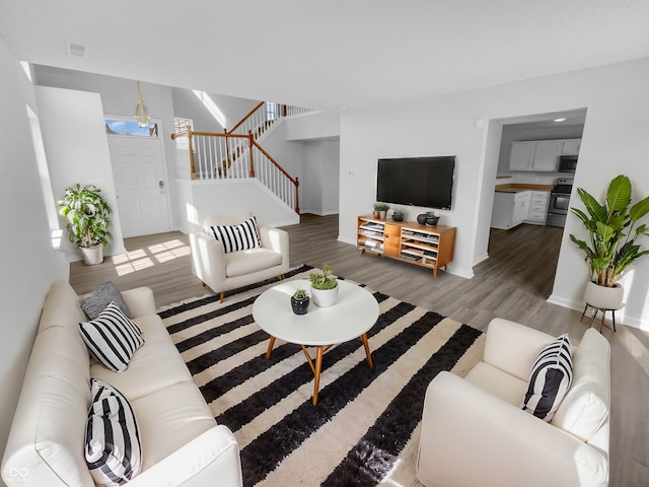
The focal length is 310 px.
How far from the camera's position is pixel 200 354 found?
2.44 m

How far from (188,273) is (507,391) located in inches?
151

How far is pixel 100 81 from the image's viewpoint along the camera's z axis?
5473 millimetres

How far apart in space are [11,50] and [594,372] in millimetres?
4234

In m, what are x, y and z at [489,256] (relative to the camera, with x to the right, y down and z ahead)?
(2.66, 0.20, 4.99)

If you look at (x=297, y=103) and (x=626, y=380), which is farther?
(x=297, y=103)

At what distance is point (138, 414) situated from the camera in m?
1.39

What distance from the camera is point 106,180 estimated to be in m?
4.79

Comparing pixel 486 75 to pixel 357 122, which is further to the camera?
pixel 357 122

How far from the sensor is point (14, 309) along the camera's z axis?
1.44 m

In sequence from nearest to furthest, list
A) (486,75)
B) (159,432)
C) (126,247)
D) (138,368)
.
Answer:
1. (159,432)
2. (138,368)
3. (486,75)
4. (126,247)

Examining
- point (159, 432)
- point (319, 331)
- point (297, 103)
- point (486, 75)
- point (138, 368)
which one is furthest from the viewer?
point (297, 103)

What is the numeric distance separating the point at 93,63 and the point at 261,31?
1730 millimetres

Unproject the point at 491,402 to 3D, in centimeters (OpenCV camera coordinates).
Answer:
(64, 61, 119)

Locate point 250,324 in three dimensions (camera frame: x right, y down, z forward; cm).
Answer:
(-69, 75, 289)

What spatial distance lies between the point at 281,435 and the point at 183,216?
567cm

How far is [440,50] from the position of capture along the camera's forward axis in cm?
247

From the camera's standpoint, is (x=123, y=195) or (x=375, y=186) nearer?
(x=375, y=186)

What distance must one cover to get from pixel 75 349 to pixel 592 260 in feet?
13.0

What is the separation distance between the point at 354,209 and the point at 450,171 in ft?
6.14

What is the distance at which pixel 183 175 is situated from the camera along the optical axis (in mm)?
6168

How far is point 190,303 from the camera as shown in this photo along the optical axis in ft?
10.8

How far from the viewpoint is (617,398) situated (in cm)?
205
